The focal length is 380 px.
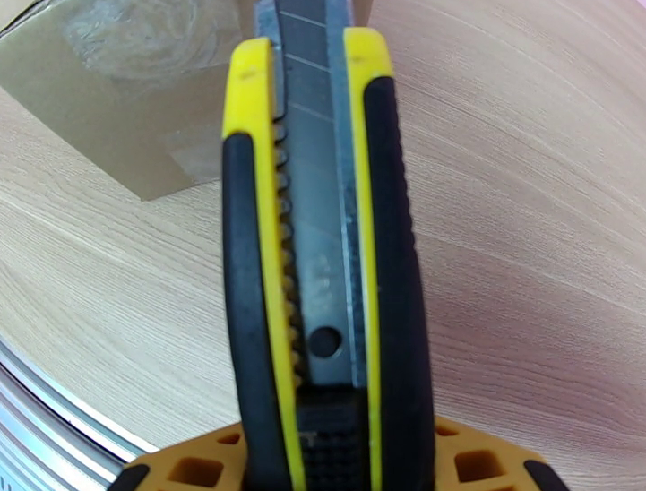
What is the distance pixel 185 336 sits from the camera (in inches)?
8.21

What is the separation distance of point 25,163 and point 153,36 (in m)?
0.235

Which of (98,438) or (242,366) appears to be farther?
(98,438)

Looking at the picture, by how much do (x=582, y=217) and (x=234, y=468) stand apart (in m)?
0.280

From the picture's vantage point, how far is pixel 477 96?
24.3 centimetres

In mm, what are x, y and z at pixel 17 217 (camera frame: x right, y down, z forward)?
(-238, -22, 214)

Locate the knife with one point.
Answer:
[317,234]

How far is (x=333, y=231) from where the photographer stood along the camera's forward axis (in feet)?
0.205

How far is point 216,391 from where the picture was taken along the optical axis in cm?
20.4

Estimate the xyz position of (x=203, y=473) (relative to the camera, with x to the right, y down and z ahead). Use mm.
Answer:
(-27, 51, 69)

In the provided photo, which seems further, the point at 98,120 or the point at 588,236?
the point at 588,236

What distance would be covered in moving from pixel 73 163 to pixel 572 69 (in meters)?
0.427

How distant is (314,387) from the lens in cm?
6.1

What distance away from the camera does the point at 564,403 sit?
0.209 m

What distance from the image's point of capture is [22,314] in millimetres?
203

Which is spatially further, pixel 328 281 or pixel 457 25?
pixel 457 25

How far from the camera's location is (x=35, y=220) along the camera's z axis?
21.4 cm
